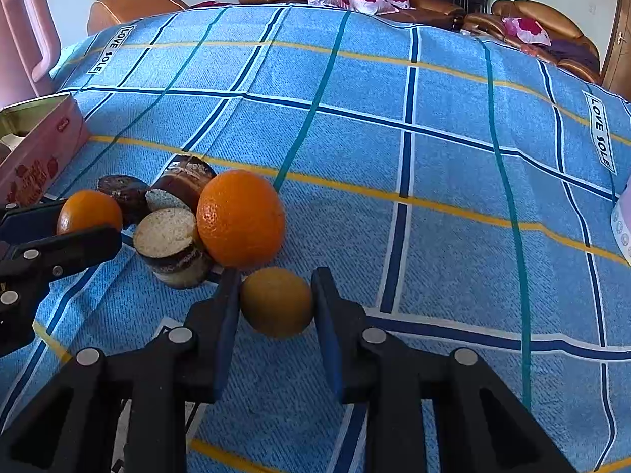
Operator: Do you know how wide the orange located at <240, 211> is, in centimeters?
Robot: Just about 3.9 cm.
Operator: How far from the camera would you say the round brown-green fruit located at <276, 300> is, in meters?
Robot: The depth is 0.101 m.
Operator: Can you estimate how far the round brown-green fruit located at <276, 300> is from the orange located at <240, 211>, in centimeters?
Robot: It's about 4.3 cm.
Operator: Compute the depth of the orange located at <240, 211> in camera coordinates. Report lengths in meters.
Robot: The depth is 0.130 m.
